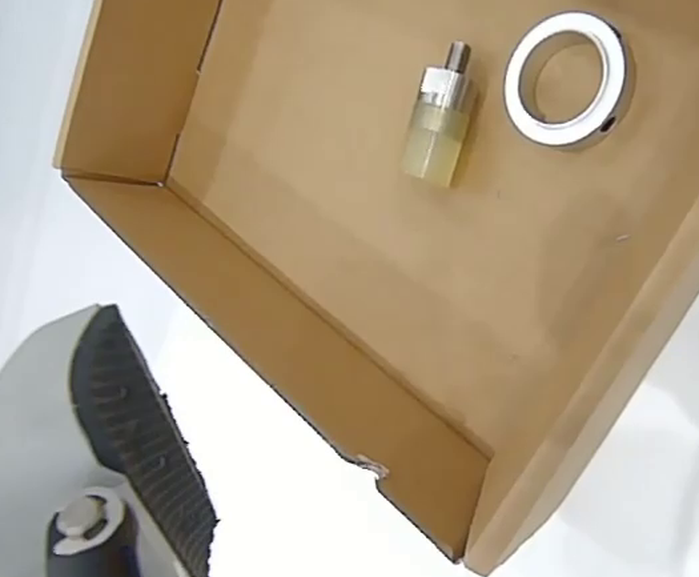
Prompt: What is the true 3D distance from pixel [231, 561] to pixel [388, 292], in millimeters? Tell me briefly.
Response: That's roughly 217 mm.

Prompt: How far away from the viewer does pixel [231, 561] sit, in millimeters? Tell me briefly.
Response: Around 407 mm.

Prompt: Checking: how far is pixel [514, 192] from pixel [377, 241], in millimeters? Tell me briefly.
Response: Around 76 mm, point to point.

